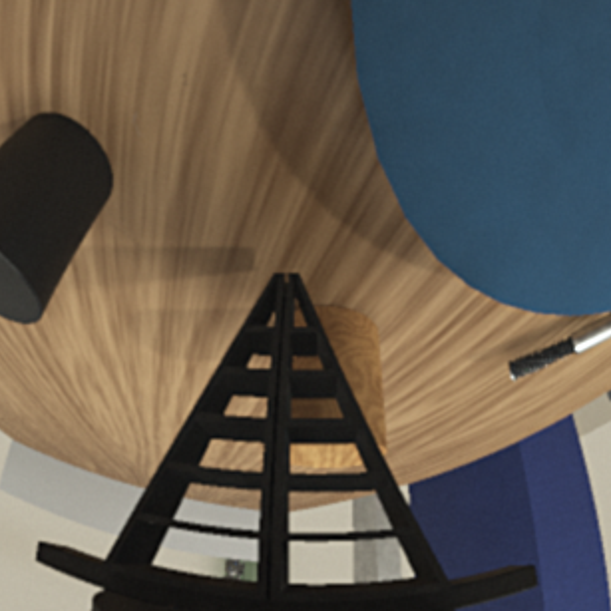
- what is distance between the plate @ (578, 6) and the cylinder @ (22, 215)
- About 5.4 in
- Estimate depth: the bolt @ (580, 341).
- About 6.0 in
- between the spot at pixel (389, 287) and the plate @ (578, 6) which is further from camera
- The spot at pixel (389, 287)
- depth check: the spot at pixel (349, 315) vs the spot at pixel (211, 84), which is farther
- The spot at pixel (349, 315)
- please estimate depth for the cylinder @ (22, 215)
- About 2.7 in
